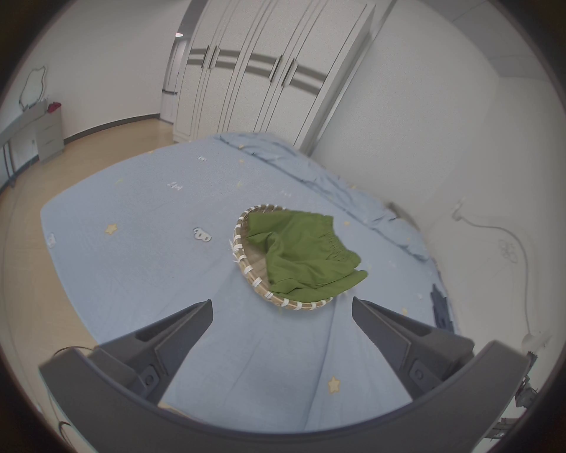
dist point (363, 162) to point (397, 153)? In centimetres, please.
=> That's roughly 40.6 cm.
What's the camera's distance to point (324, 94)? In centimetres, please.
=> About 91.2 cm.
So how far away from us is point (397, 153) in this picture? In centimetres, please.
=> Estimated at 133.6 cm.
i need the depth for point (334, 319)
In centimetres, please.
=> Depth: 33.0 cm.
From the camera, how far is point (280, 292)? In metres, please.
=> Looks like 0.239 m.
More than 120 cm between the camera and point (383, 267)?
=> no
